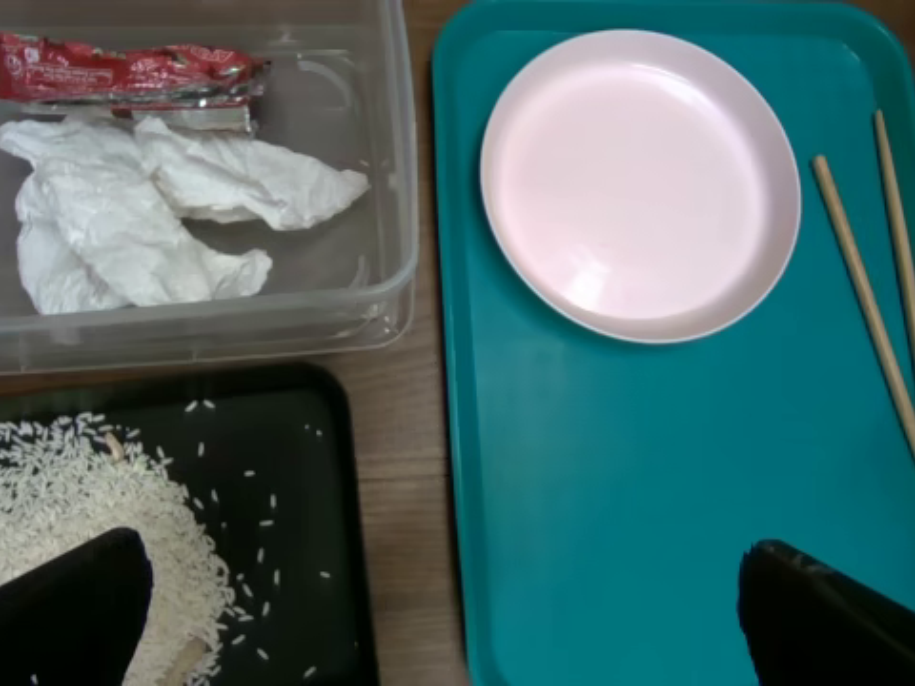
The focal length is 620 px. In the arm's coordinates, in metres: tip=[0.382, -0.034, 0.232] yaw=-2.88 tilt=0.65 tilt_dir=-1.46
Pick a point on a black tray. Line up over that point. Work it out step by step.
Black tray: at (275, 431)
Going straight down, the gripper lands at: (394, 489)
Offset right in the picture ≈ -0.063 m
Offset up in the picture ≈ 0.029 m
Picture right, in the arm's axes = (cos(yaw), sin(yaw)) = (cos(-2.88), sin(-2.88)) = (-0.966, -0.259)
Picture up, in the arm's axes = (-sin(yaw), cos(yaw)) = (0.259, -0.966)
Move = offset right * picture right + offset up * picture up = -0.063 * (-0.966, -0.259) + 0.029 * (0.259, -0.966) = (0.068, -0.012) m
Goal = tip + move = (0.382, -0.034) + (0.068, -0.012) = (0.450, -0.046) m
Length of the move = sqrt(0.068^2 + (-0.012)^2) = 0.069 m
Lined up to begin with (within 0.02 m)? 0.069 >= 0.02, so no
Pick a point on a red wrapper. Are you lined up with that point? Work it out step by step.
Red wrapper: at (176, 77)
Going straight down, the gripper lands at: (394, 489)
Offset right in the picture ≈ -0.114 m
Offset up in the picture ≈ 0.200 m
Picture right, in the arm's axes = (cos(yaw), sin(yaw)) = (cos(-2.88), sin(-2.88)) = (-0.966, -0.259)
Picture up, in the arm's axes = (-sin(yaw), cos(yaw)) = (0.259, -0.966)
Move = offset right * picture right + offset up * picture up = -0.114 * (-0.966, -0.259) + 0.200 * (0.259, -0.966) = (0.162, -0.164) m
Goal = tip + move = (0.382, -0.034) + (0.162, -0.164) = (0.544, -0.198) m
Length of the move = sqrt(0.162^2 + (-0.164)^2) = 0.231 m
Lined up (within 0.02 m)? 0.231 >= 0.02, so no
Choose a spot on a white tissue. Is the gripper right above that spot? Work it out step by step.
White tissue: at (231, 180)
Going straight down, the gripper lands at: (394, 489)
Offset right in the picture ≈ -0.083 m
Offset up in the picture ≈ 0.146 m
Picture right, in the arm's axes = (cos(yaw), sin(yaw)) = (cos(-2.88), sin(-2.88)) = (-0.966, -0.259)
Picture up, in the arm's axes = (-sin(yaw), cos(yaw)) = (0.259, -0.966)
Move = offset right * picture right + offset up * picture up = -0.083 * (-0.966, -0.259) + 0.146 * (0.259, -0.966) = (0.118, -0.120) m
Goal = tip + move = (0.382, -0.034) + (0.118, -0.120) = (0.500, -0.154) m
Length of the move = sqrt(0.118^2 + (-0.120)^2) = 0.168 m
Lined up (within 0.02 m)? 0.168 >= 0.02, so no
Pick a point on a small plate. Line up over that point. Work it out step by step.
Small plate: at (643, 189)
Going straight down, the gripper lands at: (394, 489)
Offset right in the picture ≈ 0.143 m
Offset up in the picture ≈ 0.174 m
Picture right, in the arm's axes = (cos(yaw), sin(yaw)) = (cos(-2.88), sin(-2.88)) = (-0.966, -0.259)
Picture up, in the arm's axes = (-sin(yaw), cos(yaw)) = (0.259, -0.966)
Move = offset right * picture right + offset up * picture up = 0.143 * (-0.966, -0.259) + 0.174 * (0.259, -0.966) = (-0.093, -0.205) m
Goal = tip + move = (0.382, -0.034) + (-0.093, -0.205) = (0.289, -0.239) m
Length of the move = sqrt((-0.093)^2 + (-0.205)^2) = 0.225 m
Lined up to begin with (within 0.02 m)? 0.225 >= 0.02, so no
